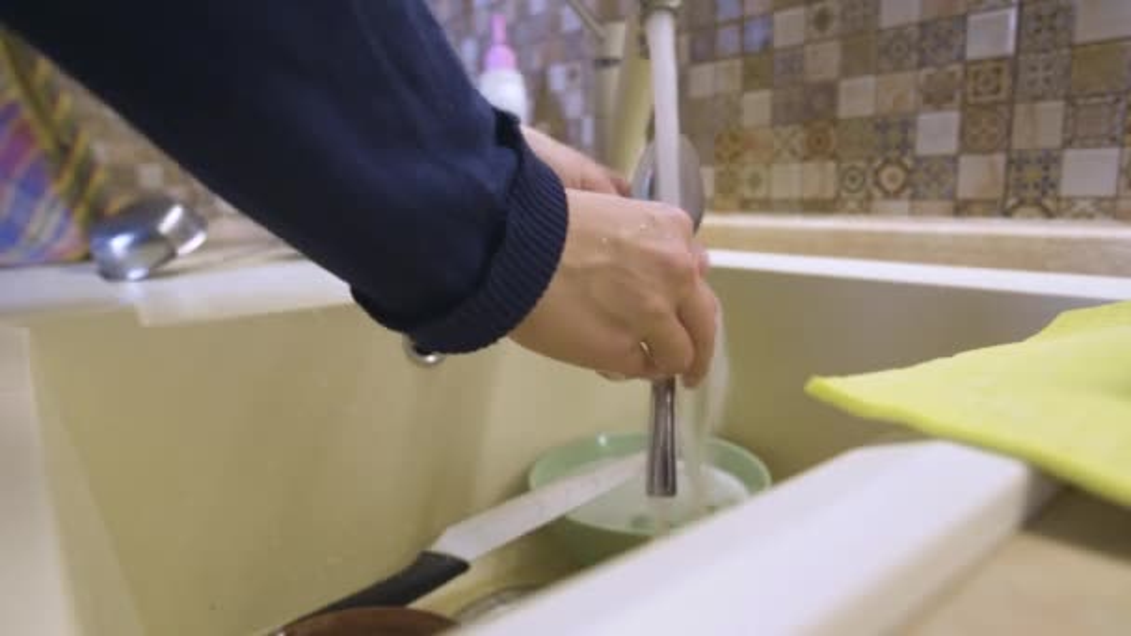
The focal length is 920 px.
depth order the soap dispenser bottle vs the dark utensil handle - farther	the soap dispenser bottle
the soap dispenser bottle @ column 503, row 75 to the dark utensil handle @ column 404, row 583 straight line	0.52 m
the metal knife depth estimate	0.55 m
